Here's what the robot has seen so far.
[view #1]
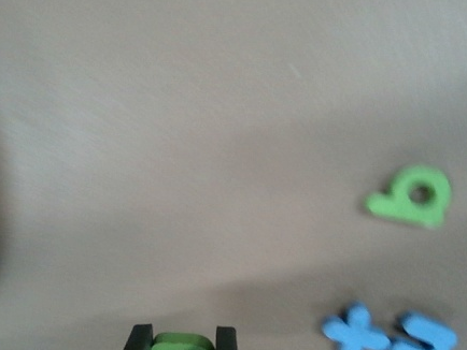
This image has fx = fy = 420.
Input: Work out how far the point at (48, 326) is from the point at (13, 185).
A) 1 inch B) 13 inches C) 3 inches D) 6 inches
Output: C
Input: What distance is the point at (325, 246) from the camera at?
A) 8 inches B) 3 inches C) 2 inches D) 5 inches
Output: A
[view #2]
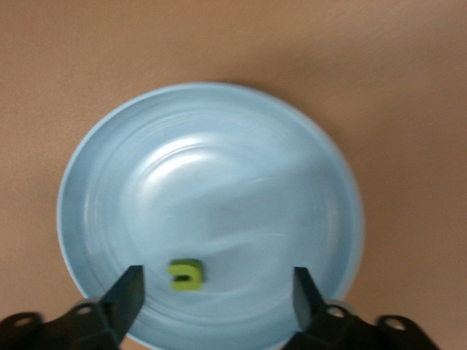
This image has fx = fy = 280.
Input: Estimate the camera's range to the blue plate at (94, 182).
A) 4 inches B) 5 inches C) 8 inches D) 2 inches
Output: C
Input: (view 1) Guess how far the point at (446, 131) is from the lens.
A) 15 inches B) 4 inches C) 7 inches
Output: C
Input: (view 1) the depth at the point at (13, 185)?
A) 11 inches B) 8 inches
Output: B
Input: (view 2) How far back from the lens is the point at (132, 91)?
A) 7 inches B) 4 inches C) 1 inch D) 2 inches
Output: A
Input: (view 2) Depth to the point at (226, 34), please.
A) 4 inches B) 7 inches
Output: B
